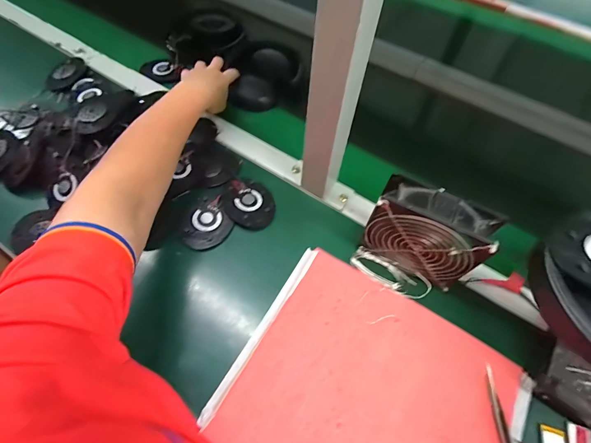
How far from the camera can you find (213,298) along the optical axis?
373 mm

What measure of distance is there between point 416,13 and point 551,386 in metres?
0.865

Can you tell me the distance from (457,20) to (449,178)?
1.332ft

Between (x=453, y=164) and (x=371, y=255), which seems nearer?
(x=371, y=255)

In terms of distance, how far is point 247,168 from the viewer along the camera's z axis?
0.462 meters

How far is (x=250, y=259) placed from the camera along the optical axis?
0.405m

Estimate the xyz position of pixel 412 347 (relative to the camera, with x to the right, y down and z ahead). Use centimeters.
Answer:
(13.0, 14.0, 34.9)

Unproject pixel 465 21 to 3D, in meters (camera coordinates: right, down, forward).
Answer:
(0.443, -0.521, 0.819)

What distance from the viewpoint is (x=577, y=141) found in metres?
0.689

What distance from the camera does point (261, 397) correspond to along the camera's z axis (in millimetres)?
320

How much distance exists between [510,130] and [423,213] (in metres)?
0.583

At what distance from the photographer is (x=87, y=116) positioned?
0.439 metres

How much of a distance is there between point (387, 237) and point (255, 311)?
0.579 ft

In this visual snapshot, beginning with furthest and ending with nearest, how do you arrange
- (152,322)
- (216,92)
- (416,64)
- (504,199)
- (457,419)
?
(504,199)
(416,64)
(216,92)
(152,322)
(457,419)

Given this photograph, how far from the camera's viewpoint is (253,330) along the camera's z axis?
36.0 centimetres

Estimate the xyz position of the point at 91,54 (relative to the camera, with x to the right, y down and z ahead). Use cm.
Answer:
(-37.7, -30.7, 58.0)

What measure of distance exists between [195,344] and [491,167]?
76.4 centimetres

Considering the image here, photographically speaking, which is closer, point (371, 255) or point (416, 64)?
point (371, 255)

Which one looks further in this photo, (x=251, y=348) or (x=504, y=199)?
(x=504, y=199)

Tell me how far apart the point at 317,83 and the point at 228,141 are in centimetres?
22.3

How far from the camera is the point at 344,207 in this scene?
447mm

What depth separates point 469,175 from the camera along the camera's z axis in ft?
2.592

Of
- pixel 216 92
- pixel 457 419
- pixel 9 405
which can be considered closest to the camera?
pixel 9 405
